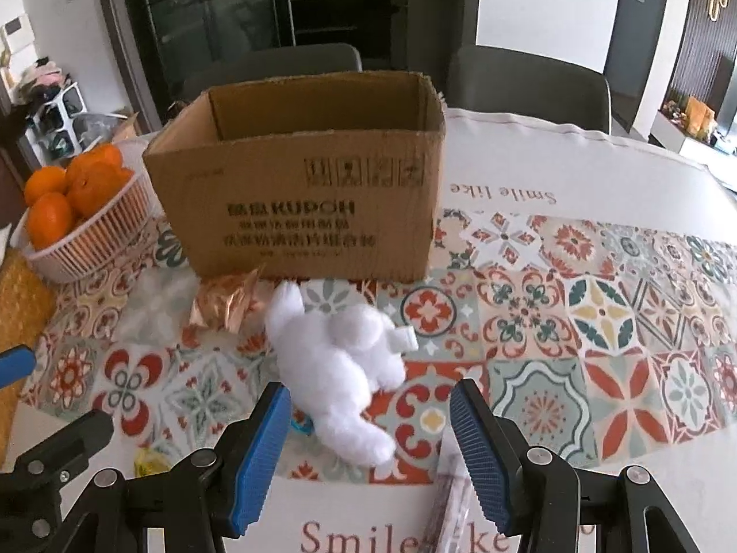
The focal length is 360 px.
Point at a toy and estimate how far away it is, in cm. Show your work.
Location: (336, 360)
Edges: (318, 439), (347, 305)
Span in pixels = √((347 - 318)² + (439 - 305)²) = 137 px
Physical span ≈ 9.2 cm
Depth = focal length · physical span / span in pixels = 360 · 9.2 / 137 = 24.2 cm
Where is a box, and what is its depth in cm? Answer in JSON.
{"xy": [301, 188], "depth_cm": 24.5}
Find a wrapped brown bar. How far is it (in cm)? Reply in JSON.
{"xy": [445, 510], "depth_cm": 19.9}
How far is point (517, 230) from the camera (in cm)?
37.2
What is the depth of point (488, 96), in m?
0.579
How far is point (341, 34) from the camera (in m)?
2.466
